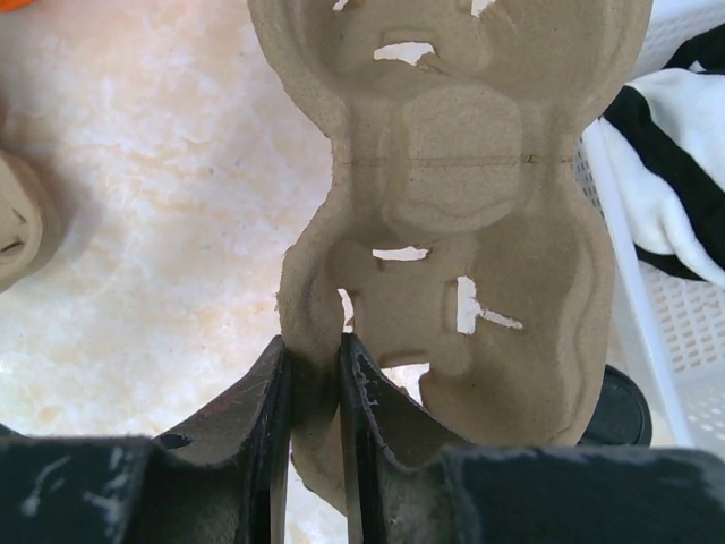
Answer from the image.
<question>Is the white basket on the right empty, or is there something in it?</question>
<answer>The white basket has a black-and-white striped cloth in it.</answer>
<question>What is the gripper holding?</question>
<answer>a brown moulded pulp cup carrier</answer>
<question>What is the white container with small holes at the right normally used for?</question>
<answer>It is normally used for holding and storing things.</answer>
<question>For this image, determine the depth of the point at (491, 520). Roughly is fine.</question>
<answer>31 mm.</answer>
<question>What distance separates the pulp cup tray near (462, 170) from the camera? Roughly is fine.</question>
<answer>135 mm.</answer>
